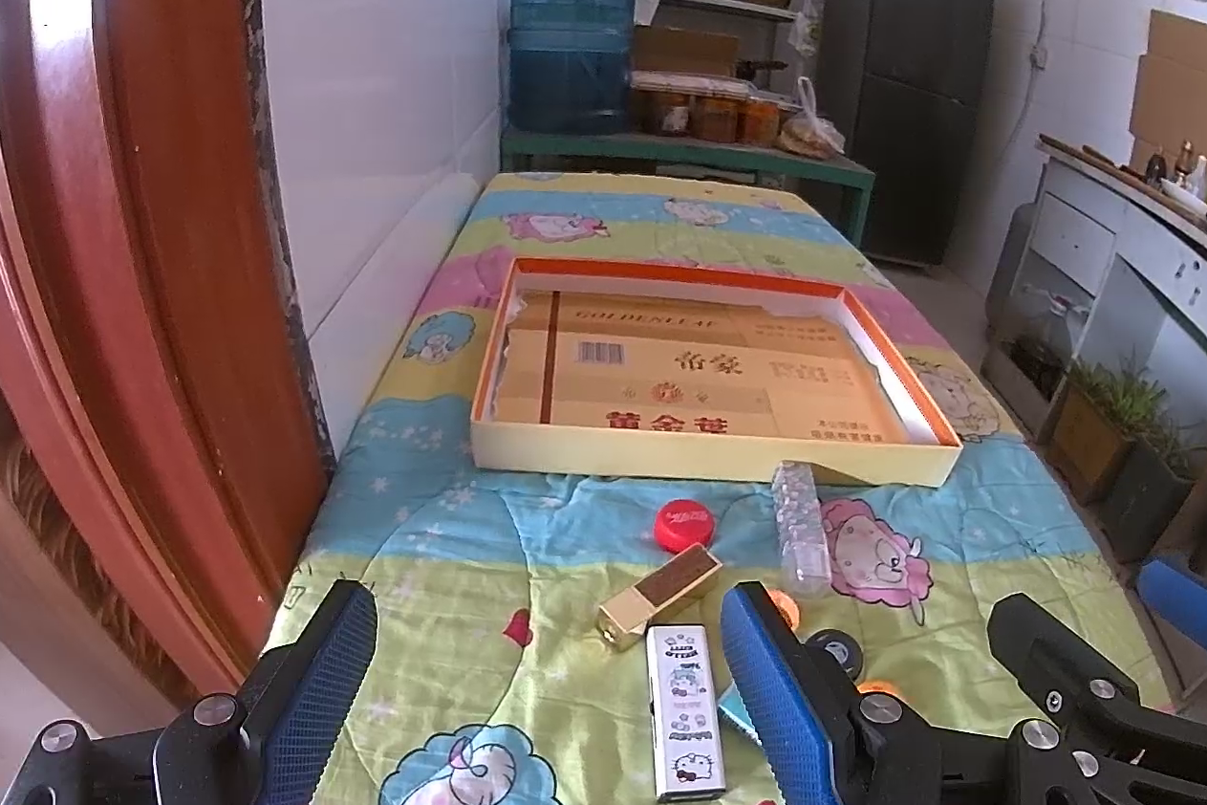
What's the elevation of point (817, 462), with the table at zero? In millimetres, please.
18
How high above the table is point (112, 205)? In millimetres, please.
187
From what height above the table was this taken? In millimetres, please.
224
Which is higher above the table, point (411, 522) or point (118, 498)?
point (118, 498)
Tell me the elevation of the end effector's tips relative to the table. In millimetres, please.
115
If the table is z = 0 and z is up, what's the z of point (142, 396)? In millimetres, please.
107
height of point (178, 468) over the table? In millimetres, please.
70
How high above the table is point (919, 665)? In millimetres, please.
0
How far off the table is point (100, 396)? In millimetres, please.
110
